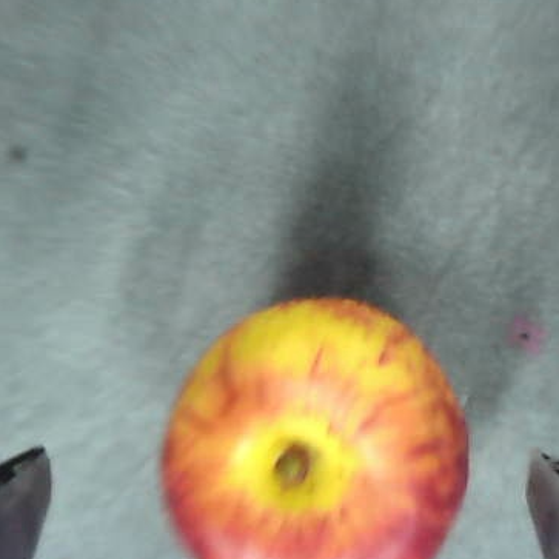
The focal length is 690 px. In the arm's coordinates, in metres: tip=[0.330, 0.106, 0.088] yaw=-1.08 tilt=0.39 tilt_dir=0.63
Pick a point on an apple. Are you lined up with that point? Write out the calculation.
Apple: pixel (316, 459)
Spot straight below the gripper: (307, 456)
Gap right in the picture ≈ 0.002 m
Gap up in the picture ≈ -0.001 m
Picture right, in the arm's axes = (cos(yaw), sin(yaw)) = (cos(-1.08), sin(-1.08)) = (0.471, -0.882)
Picture up, in the arm's axes = (-sin(yaw), cos(yaw)) = (0.882, 0.471)
Move = gap right × picture right + gap up × picture up = 0.002 × (0.471, -0.882) + (-0.001) × (0.882, 0.471) = (0.000, -0.002) m
Goal = tip + move = (0.330, 0.106) + (0.000, -0.002) = (0.330, 0.104) m
Distance to move = √(0.000² + (-0.002)²) = 0.002 m
Lined up (within 0.02 m)? 0.002 < 0.02, so yes
